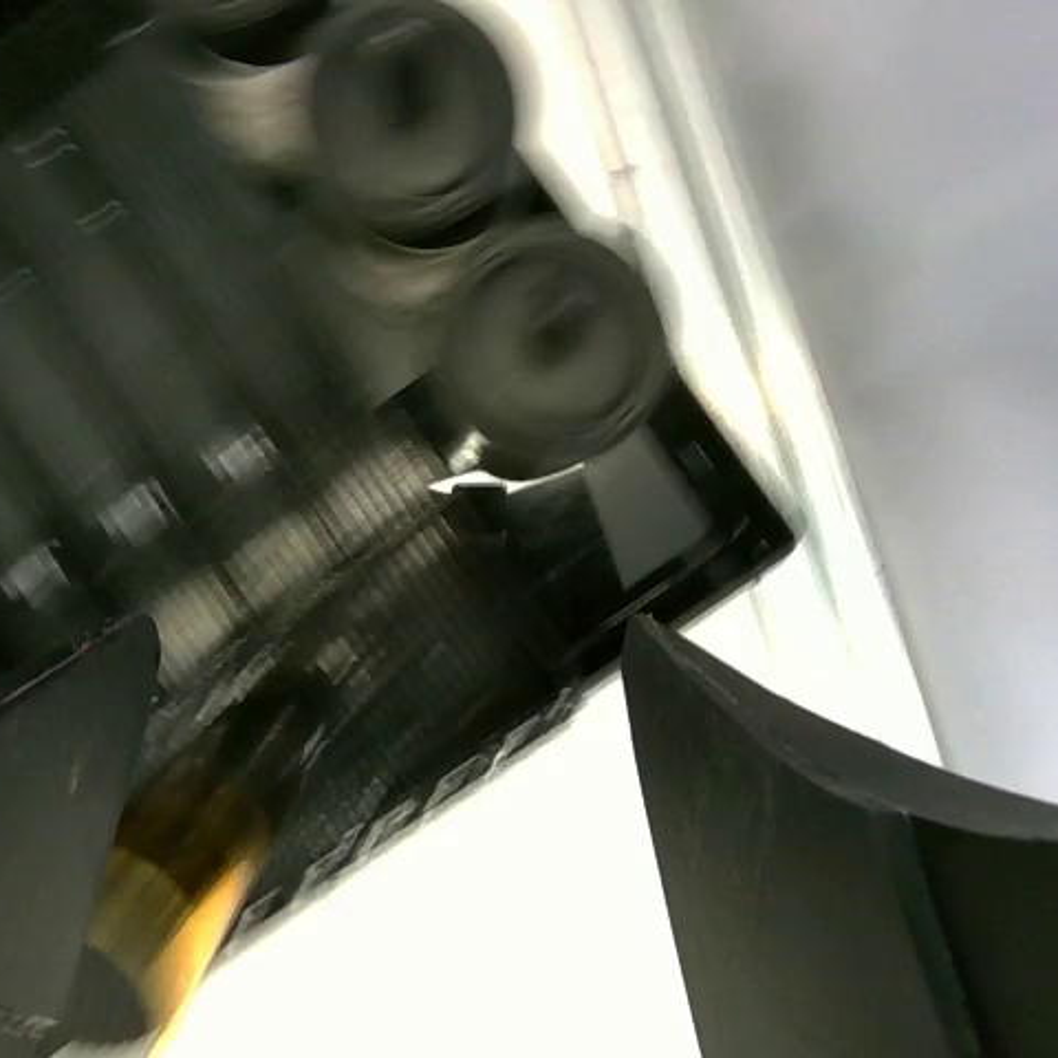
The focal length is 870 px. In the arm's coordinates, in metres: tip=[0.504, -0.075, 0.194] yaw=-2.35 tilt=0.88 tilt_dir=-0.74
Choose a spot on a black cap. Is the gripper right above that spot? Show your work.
Black cap: at (411, 89)
Spot straight below the gripper: (433, 584)
Offset right in the picture ≈ -0.001 m
Offset up in the picture ≈ 0.128 m
Picture right, in the arm's axes = (cos(yaw), sin(yaw)) = (cos(-2.35), sin(-2.35)) = (-0.703, -0.711)
Picture up, in the arm's axes = (-sin(yaw), cos(yaw)) = (0.711, -0.703)
Move = offset right · picture right + offset up · picture up = -0.001 · (-0.703, -0.711) + 0.128 · (0.711, -0.703) = (0.092, -0.089) m
Target = tip + move = (0.504, -0.075) + (0.092, -0.089) = (0.596, -0.164) m
Length of the move = √(0.092² + (-0.089)²) = 0.128 m
Lined up (within 0.02 m)? 0.128 ≥ 0.02, so no
